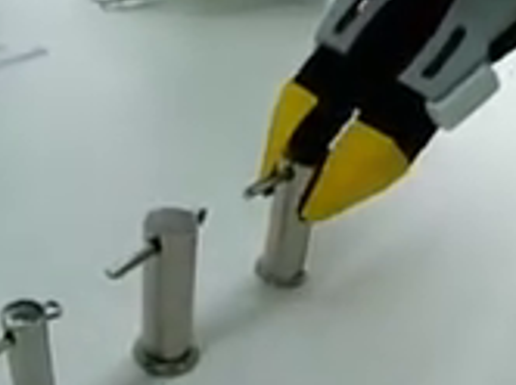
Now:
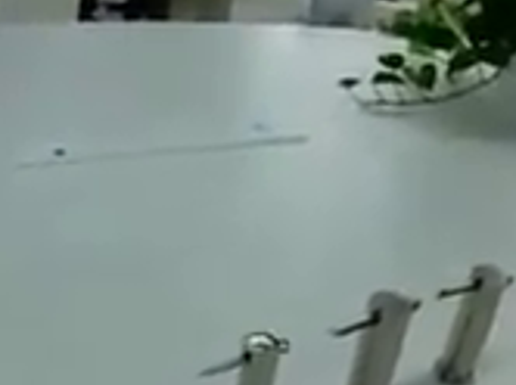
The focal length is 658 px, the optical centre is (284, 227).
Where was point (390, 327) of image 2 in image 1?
[174, 252]
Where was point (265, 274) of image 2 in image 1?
[23, 214]
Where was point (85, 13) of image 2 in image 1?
out of view
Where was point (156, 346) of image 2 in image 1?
out of view
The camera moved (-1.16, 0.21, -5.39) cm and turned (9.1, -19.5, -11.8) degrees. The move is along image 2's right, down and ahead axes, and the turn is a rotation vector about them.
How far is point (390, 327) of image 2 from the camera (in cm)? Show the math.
Same point in image 1: (174, 252)
Lens distortion: small
Corrected for the turn = (174, 252) rotated by (-9.1, 19.5, 11.8) degrees = (385, 358)
Disparity in y = 358 − 327 = 31 px
Pixels from centre = 358 − 227 = 131 px
Depth = (focal length × move down − pixels from centre × move ahead) ÷ disparity = (658 × 0.21 − 131 × (-5.39)) ÷ 31 = (138.18 − (-706.09)) ÷ 31 = 844.27 ÷ 31 = 27.2 cm
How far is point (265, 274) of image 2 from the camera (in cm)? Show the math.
Same point in image 1: (23, 214)
Lens distortion: too large to triangulate
Estimated depth ≈ 41.7 cm
